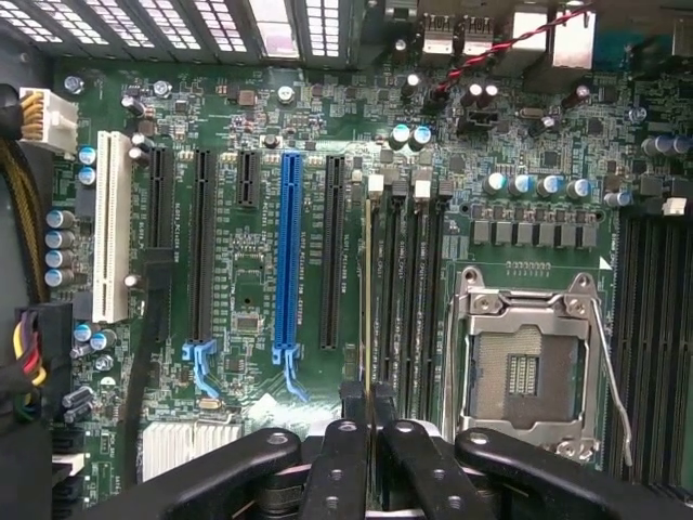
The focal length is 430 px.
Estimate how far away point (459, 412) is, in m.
0.206
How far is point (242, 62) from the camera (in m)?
0.200
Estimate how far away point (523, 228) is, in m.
0.200
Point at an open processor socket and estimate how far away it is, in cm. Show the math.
Pixel: (524, 375)
Opposite edges: (461, 362), (599, 367)
Apparent size = sqrt((599 - 461)^2 + (367 - 362)^2) = 138 px
Physical size: about 7.0 cm
Depth = focal length * physical size / apparent size = 430 * 7.0 / 138 = 21.8 cm
